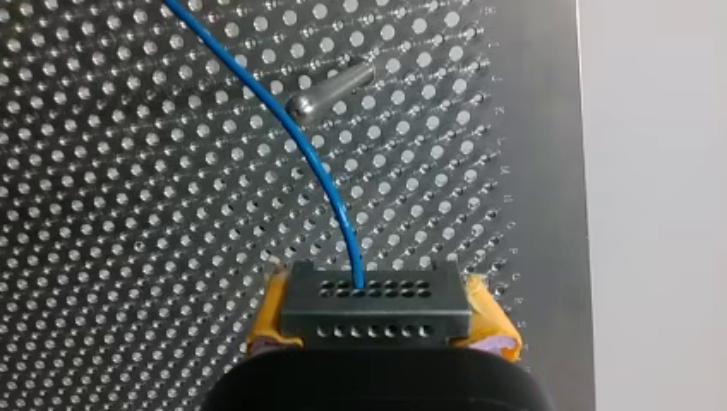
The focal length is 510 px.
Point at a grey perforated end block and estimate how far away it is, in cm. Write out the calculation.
Position in the image: (410, 307)
Endpoints: (283, 304), (468, 304)
Apparent span = 468 - 283 = 185 px
Physical span ≈ 4.0 cm
Depth = focal length × physical span / apparent span = 510 × 4.0 / 185 = 11.0 cm
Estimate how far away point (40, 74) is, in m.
0.369
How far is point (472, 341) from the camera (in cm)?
11.2
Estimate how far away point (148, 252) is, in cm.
40.9
